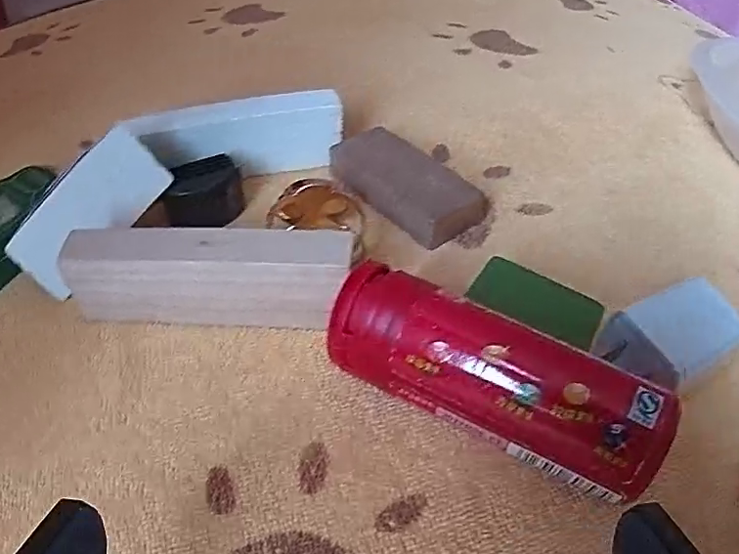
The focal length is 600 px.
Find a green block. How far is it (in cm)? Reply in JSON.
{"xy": [504, 286], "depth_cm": 17.4}
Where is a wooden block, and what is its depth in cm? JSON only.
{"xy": [249, 277], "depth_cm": 17.0}
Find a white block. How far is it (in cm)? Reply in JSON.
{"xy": [113, 180], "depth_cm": 19.0}
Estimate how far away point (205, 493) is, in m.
0.150
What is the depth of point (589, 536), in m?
0.142
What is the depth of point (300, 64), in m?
0.308
